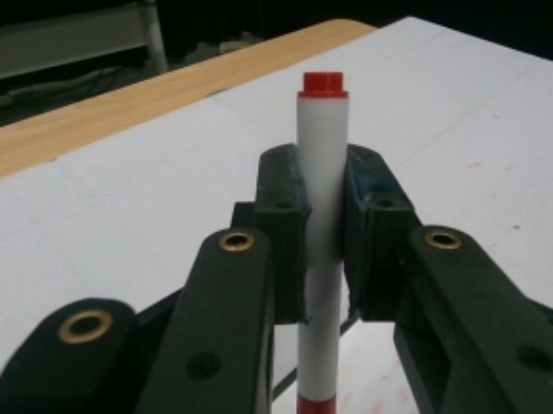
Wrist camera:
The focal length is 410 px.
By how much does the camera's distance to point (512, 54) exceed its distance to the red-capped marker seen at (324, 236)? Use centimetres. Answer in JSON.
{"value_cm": 28.8}
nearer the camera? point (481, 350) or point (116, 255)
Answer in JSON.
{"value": "point (481, 350)"}
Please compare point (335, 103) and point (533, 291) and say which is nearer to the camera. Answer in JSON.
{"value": "point (335, 103)"}
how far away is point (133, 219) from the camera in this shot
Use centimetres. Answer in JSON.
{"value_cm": 21.8}
